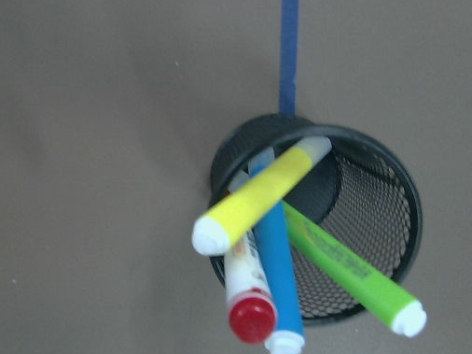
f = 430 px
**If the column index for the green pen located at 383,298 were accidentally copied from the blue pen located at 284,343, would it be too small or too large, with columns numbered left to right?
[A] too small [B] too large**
A

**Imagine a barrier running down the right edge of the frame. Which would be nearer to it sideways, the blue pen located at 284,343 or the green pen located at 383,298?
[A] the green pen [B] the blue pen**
A

